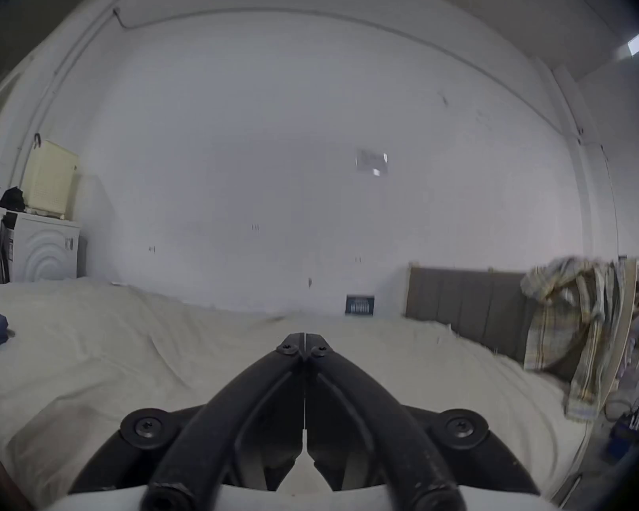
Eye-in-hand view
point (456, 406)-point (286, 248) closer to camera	point (456, 406)
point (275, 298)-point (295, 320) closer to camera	point (295, 320)
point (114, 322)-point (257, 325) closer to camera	point (114, 322)
